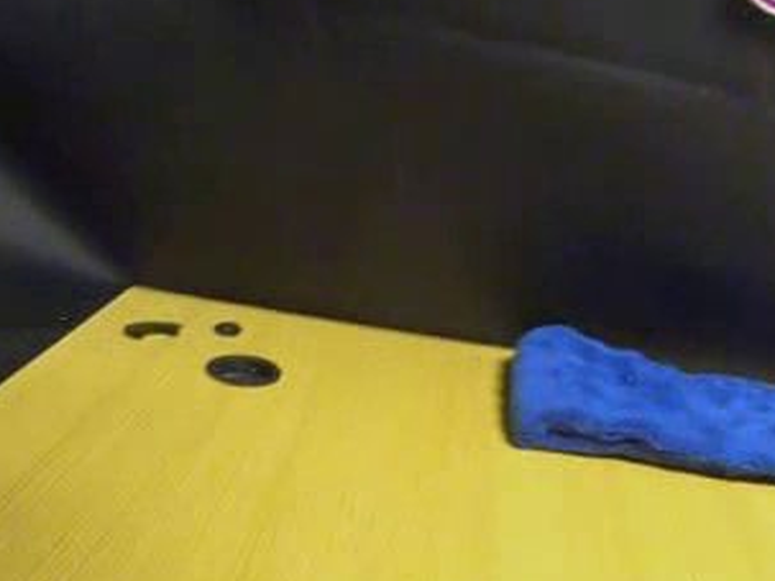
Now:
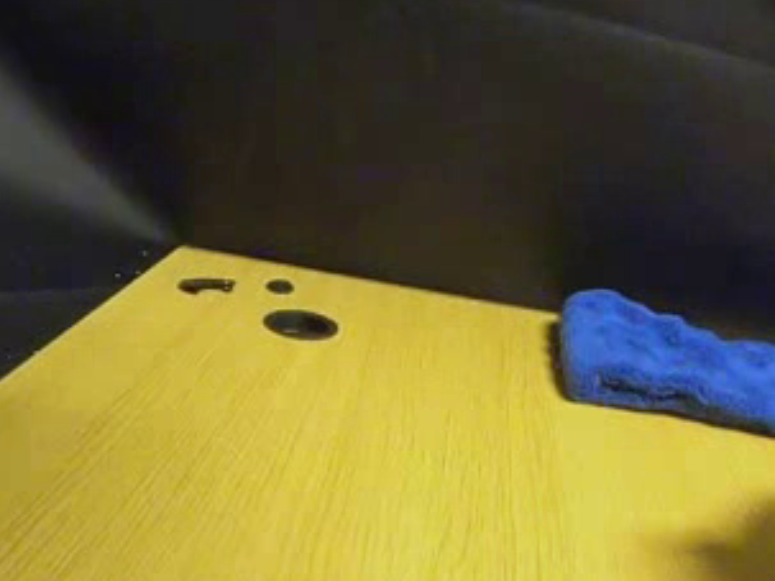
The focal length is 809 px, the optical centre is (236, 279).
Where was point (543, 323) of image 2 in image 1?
[497, 362]
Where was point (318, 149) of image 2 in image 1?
[259, 189]
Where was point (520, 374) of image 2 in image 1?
[466, 420]
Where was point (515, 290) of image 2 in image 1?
[470, 327]
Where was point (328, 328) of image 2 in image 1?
[272, 373]
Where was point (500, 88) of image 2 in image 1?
[442, 122]
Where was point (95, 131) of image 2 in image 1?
[37, 174]
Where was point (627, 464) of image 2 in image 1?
[569, 515]
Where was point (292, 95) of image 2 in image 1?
[231, 135]
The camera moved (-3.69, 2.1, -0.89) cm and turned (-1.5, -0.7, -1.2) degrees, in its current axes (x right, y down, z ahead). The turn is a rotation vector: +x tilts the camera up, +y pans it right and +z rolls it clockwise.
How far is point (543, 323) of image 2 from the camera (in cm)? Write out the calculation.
In image 1: (497, 362)
Lens distortion: too large to triangulate
Depth by eye ≈ 63.9 cm
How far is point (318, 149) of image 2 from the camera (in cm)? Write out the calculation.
In image 1: (259, 189)
Lens distortion: too large to triangulate
Depth by eye ≈ 62.3 cm
